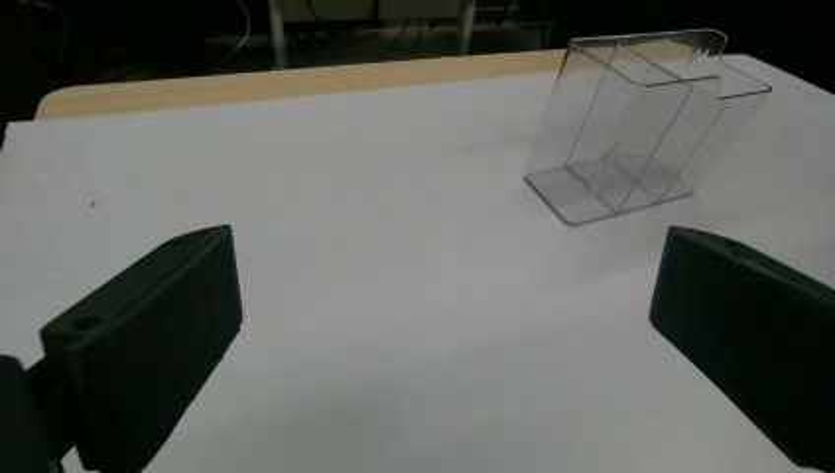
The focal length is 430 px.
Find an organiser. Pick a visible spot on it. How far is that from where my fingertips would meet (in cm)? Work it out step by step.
Where the fingertips would meet: pixel (455, 244), depth ≈ 11.2 cm
Organiser: pixel (639, 123), depth ≈ 23.5 cm
Ahead = object depth - fingertip depth = 23.5 - 11.2 = 12.3 cm
Right of the fingertips ≈ 11.2 cm
Down from the fingertips ≈ -6.5 cm
Straight-line distance = √(ahead² + right² + down²) = √(12.3² + 11.2² + (-6.5)²) = 17.9 cm
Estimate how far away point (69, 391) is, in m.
0.056
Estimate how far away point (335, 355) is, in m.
0.205
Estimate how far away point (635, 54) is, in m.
0.272
